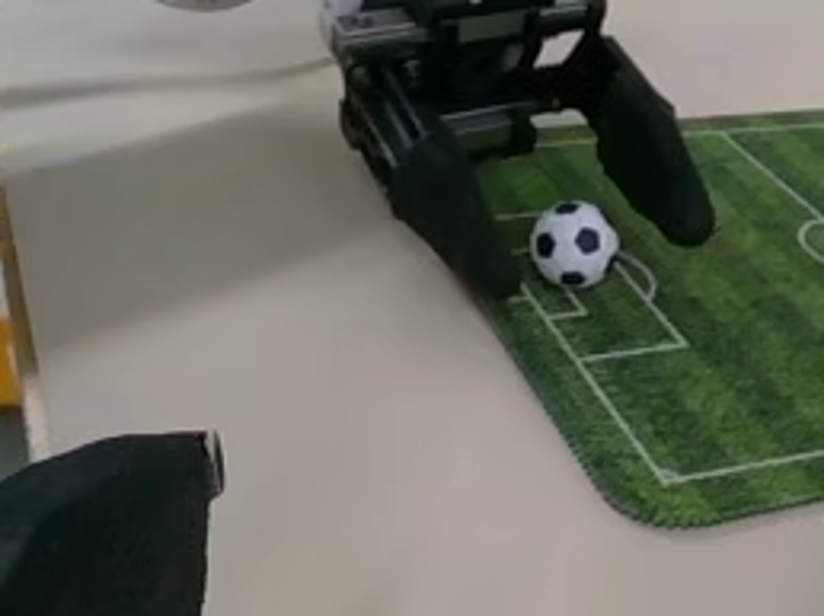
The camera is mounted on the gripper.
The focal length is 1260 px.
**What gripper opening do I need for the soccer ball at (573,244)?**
~0.9 inches.

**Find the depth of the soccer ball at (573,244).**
~12.8 inches.

